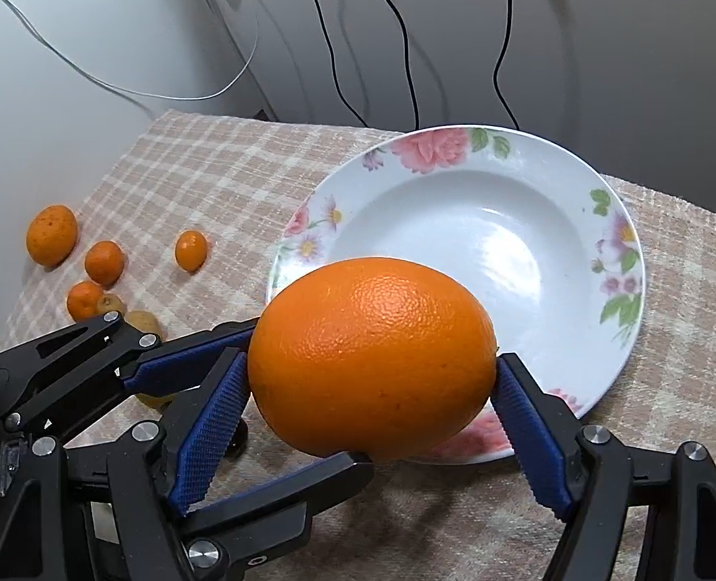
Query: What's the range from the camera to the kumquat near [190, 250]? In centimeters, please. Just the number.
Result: 24.9
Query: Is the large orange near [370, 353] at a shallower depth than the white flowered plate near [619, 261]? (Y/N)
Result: Y
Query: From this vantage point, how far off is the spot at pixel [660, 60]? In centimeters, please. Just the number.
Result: 21.3
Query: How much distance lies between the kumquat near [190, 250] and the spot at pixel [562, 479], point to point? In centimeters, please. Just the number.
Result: 25.4
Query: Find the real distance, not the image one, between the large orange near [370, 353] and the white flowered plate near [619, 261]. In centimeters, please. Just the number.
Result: 12.5
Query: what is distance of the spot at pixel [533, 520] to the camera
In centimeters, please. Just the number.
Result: 12.6
